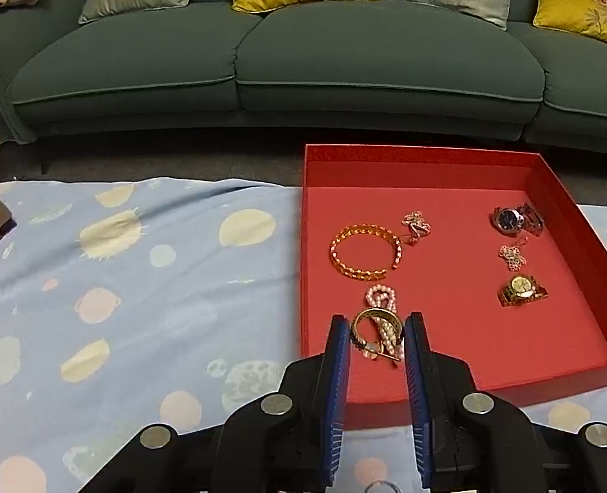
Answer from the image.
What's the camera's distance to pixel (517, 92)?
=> 74.9cm
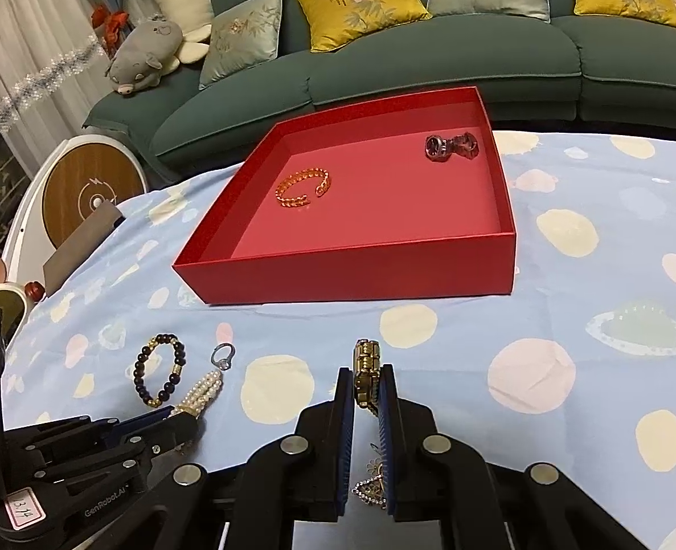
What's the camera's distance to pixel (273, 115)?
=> 92.2cm
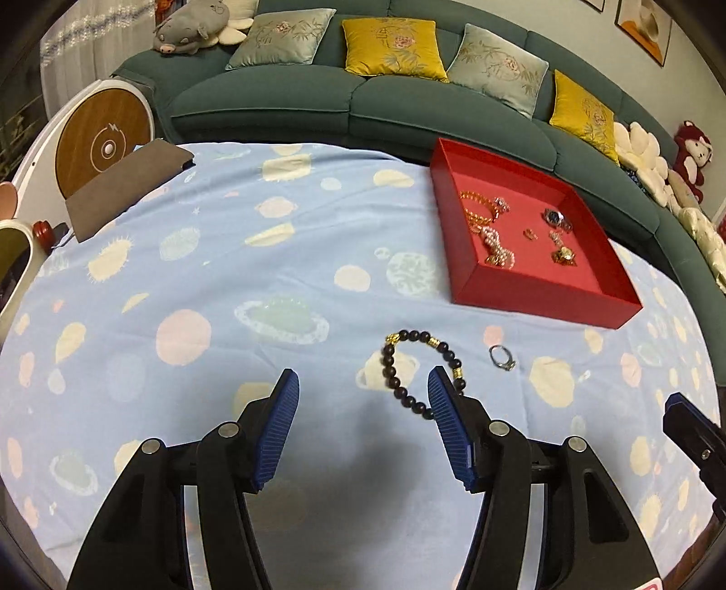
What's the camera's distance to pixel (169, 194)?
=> 26.5cm
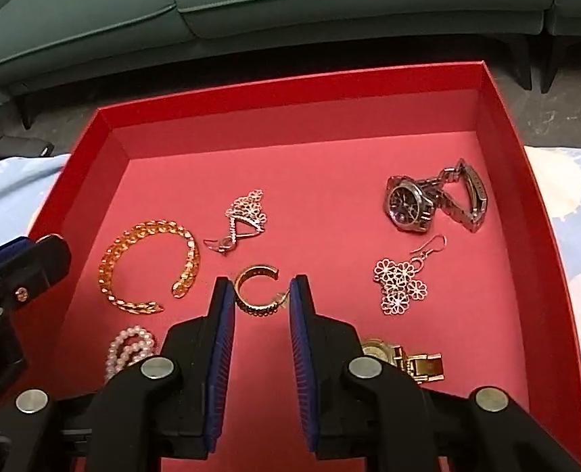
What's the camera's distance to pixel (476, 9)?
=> 57.9cm
